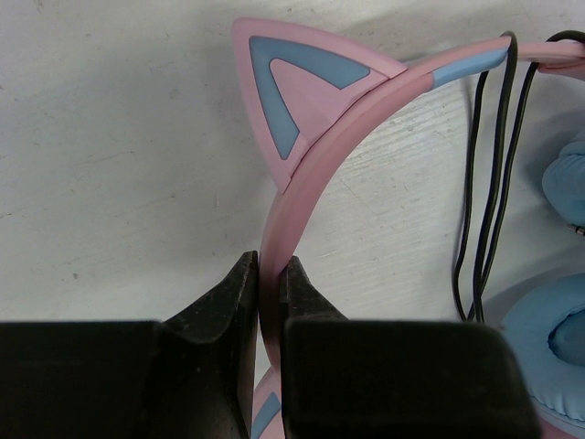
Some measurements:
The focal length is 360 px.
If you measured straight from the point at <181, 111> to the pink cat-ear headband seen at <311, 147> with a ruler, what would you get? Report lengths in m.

0.062

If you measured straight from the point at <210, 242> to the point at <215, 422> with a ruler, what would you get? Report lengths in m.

0.117

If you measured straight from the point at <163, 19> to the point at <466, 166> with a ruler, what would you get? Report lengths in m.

0.143

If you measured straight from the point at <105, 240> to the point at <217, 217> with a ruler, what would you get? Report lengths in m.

0.054

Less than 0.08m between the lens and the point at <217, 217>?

No.

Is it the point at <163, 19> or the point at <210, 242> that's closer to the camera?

point at <163, 19>

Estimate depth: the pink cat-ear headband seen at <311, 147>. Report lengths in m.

0.114

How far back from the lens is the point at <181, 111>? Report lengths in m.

0.145

